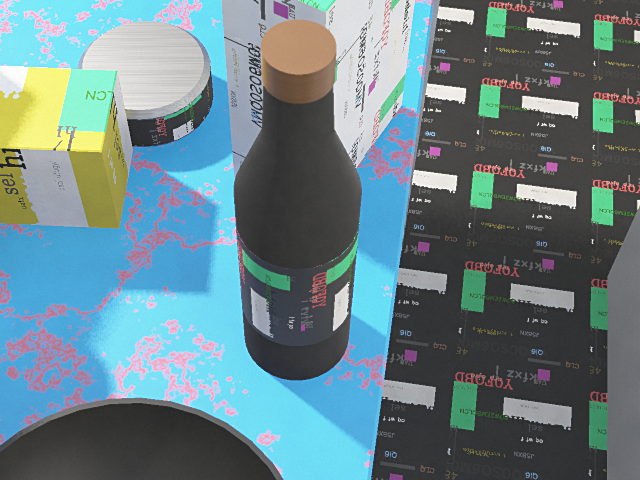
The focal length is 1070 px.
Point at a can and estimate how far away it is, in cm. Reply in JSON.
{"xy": [156, 78], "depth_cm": 67.6}
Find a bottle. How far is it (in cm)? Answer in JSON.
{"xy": [297, 211], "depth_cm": 47.4}
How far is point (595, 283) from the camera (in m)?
1.731
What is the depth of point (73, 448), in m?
0.544
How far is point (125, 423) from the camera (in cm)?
54.5
